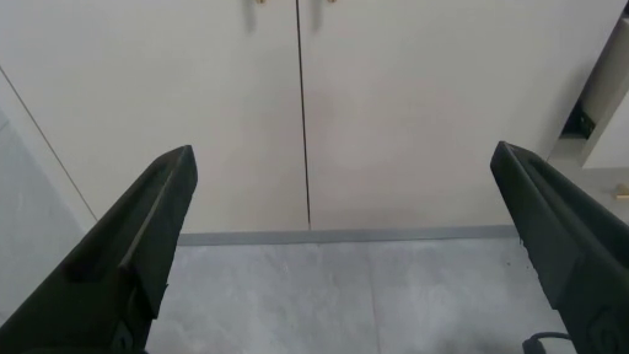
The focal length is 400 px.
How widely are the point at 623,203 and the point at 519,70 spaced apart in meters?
0.410

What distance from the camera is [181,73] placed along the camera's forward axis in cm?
51.3

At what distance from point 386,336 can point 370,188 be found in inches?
10.96

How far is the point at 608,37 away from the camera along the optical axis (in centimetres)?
49.9

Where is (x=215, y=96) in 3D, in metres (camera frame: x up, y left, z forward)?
(0.109, 0.133, 0.539)

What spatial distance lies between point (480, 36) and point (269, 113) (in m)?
0.291

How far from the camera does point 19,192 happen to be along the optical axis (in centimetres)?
57.2

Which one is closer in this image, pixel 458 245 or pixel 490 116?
pixel 490 116

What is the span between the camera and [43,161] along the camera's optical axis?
23.86 inches

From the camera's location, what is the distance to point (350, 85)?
1.752ft

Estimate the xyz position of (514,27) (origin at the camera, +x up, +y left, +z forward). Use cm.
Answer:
(18.4, -24.5, 48.5)

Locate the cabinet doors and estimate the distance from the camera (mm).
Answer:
(295, 60), 506 mm

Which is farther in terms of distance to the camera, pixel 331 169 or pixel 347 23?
pixel 331 169

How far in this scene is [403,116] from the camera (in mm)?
573

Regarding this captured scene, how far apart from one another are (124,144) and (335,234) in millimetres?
444

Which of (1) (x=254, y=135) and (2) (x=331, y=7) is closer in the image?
(2) (x=331, y=7)

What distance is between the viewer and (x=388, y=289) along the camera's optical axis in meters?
0.787

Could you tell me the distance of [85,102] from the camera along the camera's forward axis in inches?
21.32
